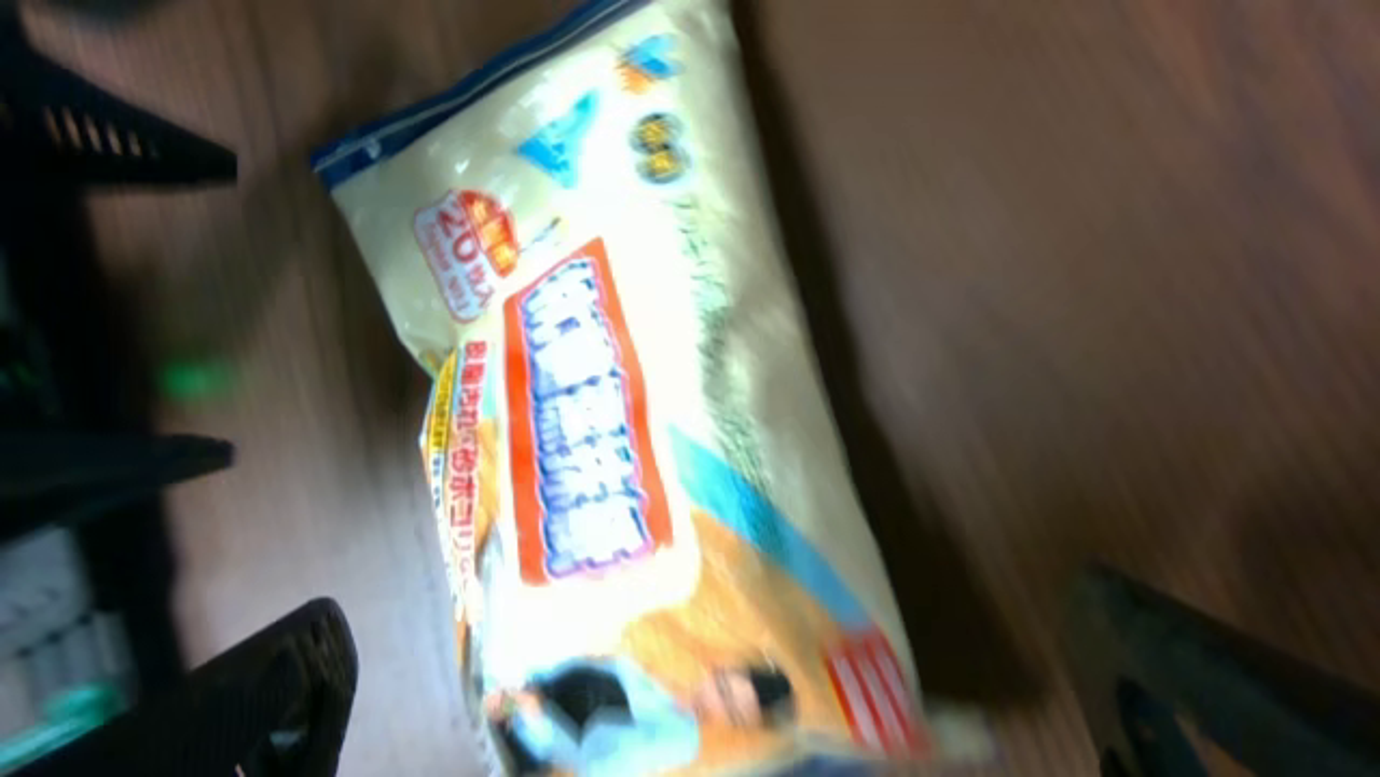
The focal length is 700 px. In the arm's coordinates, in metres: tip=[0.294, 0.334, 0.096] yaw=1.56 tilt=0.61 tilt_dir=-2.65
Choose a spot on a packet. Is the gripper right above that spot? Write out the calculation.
Packet: pixel (682, 635)
Spot straight below the gripper: (771, 572)
Error right in the picture ~ -0.018 m
Error up in the picture ~ -0.014 m
Picture right, in the arm's axes = (cos(yaw), sin(yaw)) = (cos(1.56), sin(1.56)) = (0.011, 1.000)
Picture up, in the arm's axes = (-sin(yaw), cos(yaw)) = (-1.000, 0.011)
Move = error right * picture right + error up * picture up = -0.018 * (0.011, 1.000) + (-0.014) * (-1.000, 0.011) = (0.014, -0.018) m
Goal = tip + move = (0.294, 0.334) + (0.014, -0.018) = (0.308, 0.316) m
Length of the move = sqrt(0.014**2 + (-0.018)**2) = 0.023 m
Lined up (within 0.02 m)? 0.023 >= 0.02, so no
